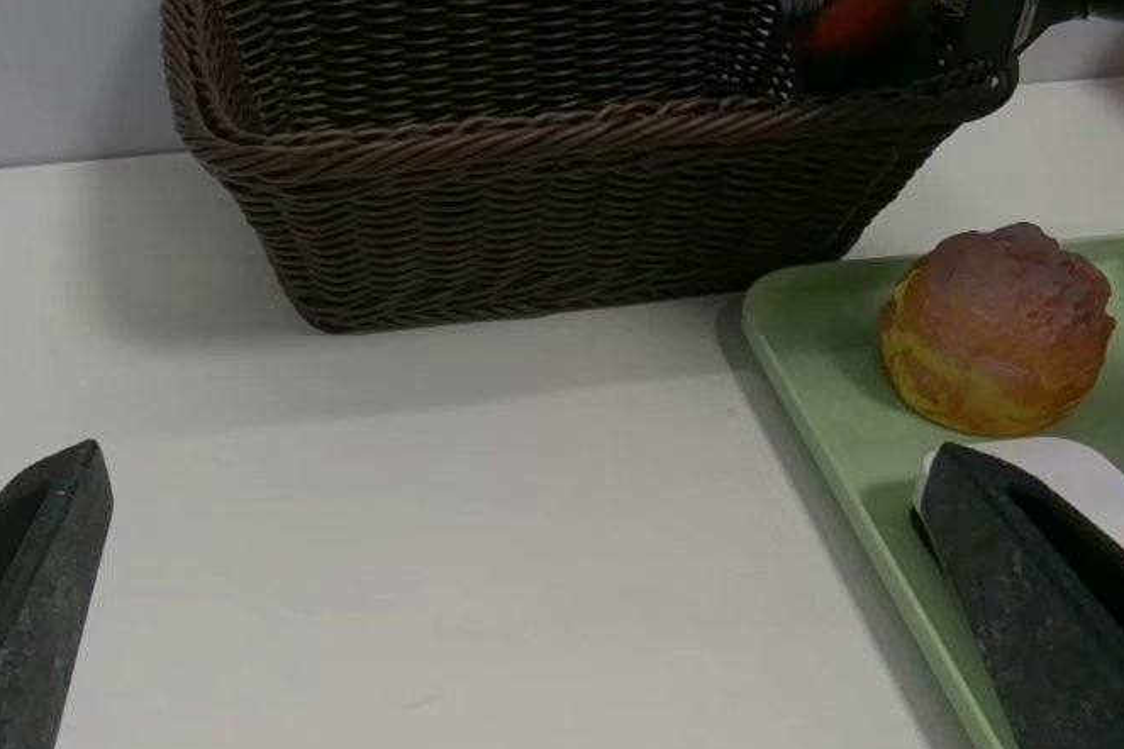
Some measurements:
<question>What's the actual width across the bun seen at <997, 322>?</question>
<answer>7.1 centimetres.</answer>
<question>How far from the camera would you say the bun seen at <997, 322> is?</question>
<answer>35.6 centimetres.</answer>
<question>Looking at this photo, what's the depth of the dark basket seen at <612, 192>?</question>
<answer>38.2 centimetres.</answer>
